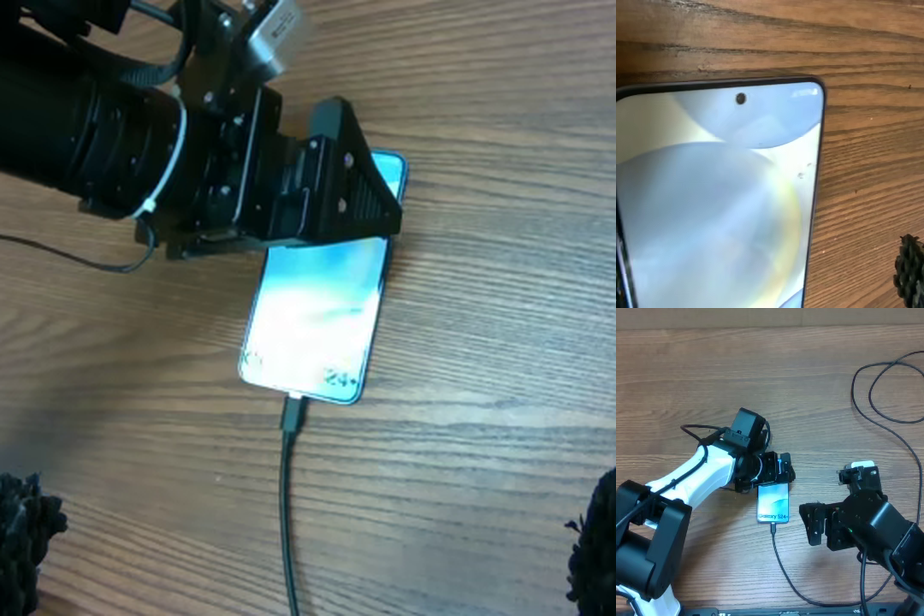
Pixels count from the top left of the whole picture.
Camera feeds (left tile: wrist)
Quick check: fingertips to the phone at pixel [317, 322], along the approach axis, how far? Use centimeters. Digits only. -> 23.8
